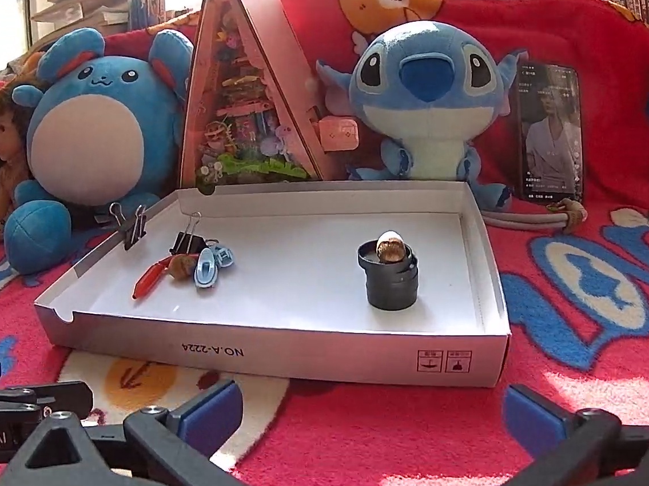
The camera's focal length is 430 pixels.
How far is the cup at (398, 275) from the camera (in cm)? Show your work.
Real size: about 3.2 cm
Edges: (366, 275), (418, 275)
Apparent size = 418 - 366 = 52 px
Distance from the camera = focal length * real size / apparent size = 430 * 3.2 / 52 = 26.5 cm
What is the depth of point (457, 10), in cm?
41.3
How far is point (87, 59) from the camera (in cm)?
35.7
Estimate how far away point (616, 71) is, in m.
0.39
